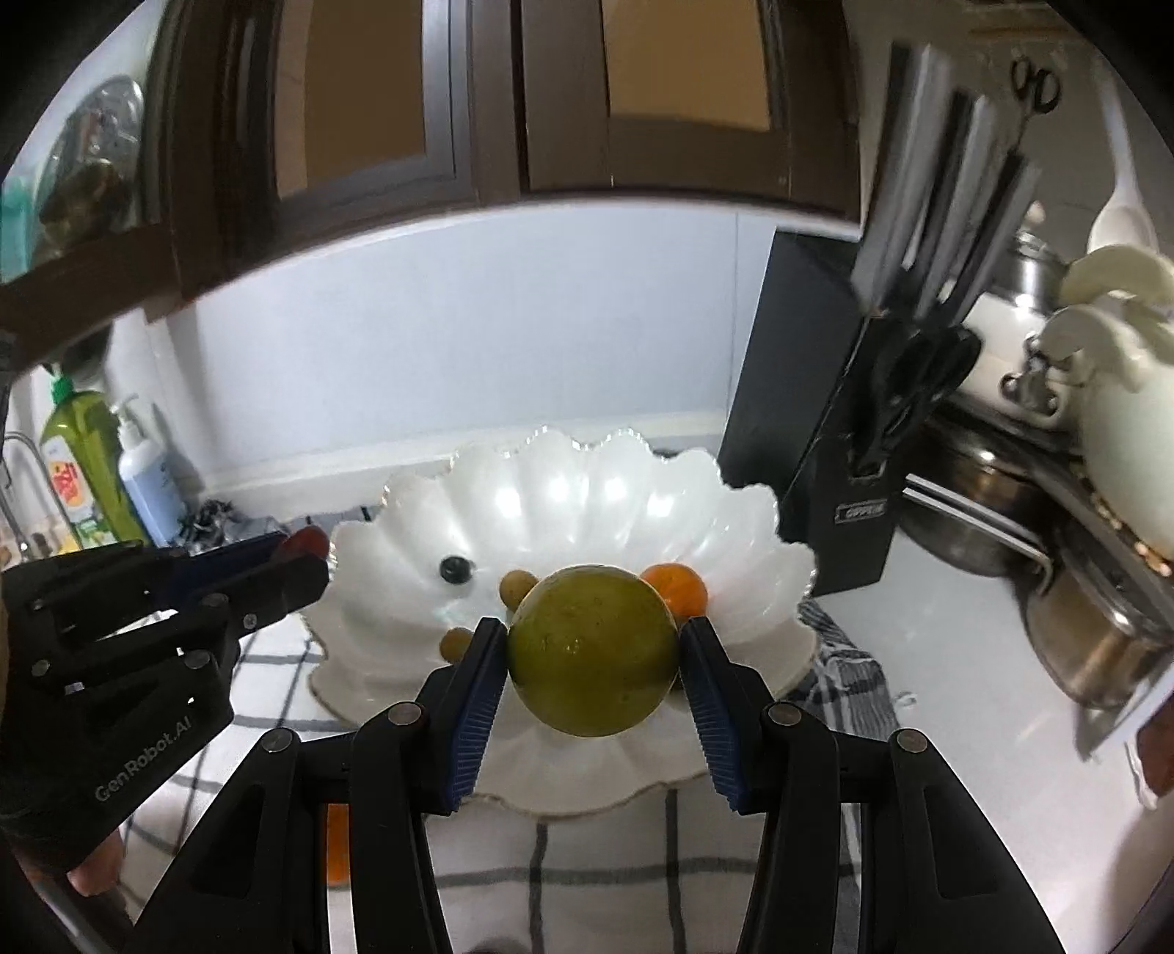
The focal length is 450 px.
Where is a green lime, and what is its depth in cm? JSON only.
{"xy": [593, 649], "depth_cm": 10.3}
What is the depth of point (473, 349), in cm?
35.5
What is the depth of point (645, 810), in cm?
18.0
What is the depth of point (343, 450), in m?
0.388
